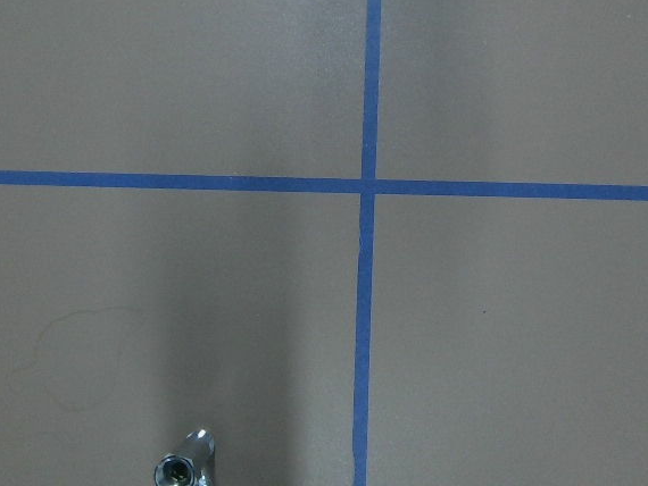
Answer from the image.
Give me the range from the camera to the spot at 71,451.
Answer:
36.7 cm
Give me the range from the camera to the spot at 364,18.
Answer:
36.7 cm
Give me the range from the camera to the spot at 126,467.
Answer:
36.5 cm
Give me the range from the camera to the spot at 362,306.
Answer:
36.2 cm
Give me the range from the camera to the spot at 243,43.
Answer:
37.0 cm
Give me the range from the camera to the spot at 434,301.
Answer:
36.0 cm
Give the 3D distance separating the spot at 364,18 and the spot at 107,17.
Answer:
18.4 cm
